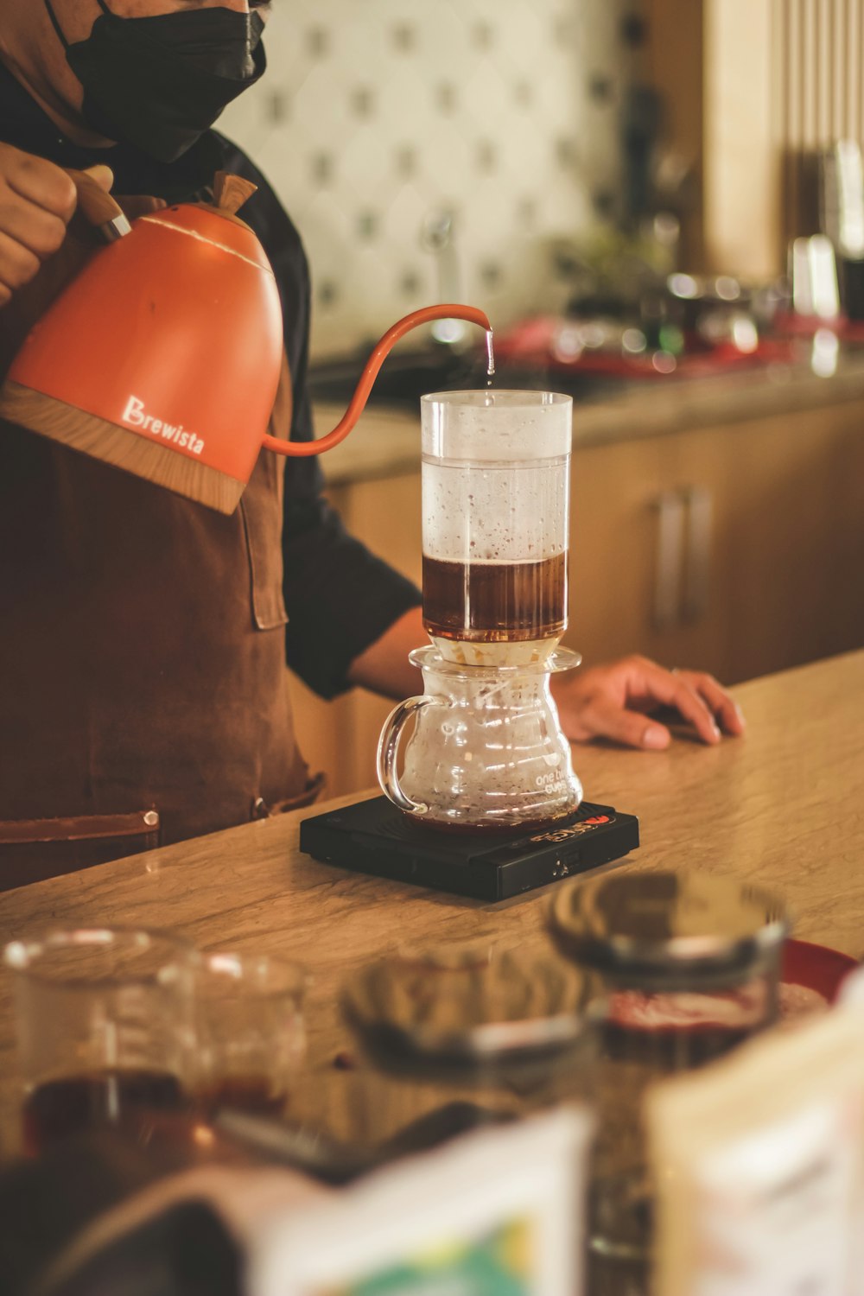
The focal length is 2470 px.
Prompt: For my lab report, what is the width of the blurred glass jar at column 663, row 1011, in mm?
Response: A gripper closing on the blurred glass jar at column 663, row 1011 needs an opening of about 80mm.

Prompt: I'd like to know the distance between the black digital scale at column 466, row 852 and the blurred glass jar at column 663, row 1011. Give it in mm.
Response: The 3D distance between the black digital scale at column 466, row 852 and the blurred glass jar at column 663, row 1011 comes to 339mm.

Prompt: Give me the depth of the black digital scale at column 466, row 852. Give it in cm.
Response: From the viewpoint of this photo, the black digital scale at column 466, row 852 is 122.1cm away.

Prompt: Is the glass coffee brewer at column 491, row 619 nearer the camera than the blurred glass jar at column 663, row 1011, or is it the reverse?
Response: Of the two, the glass coffee brewer at column 491, row 619 and the blurred glass jar at column 663, row 1011, the one nearest the camera is the blurred glass jar.

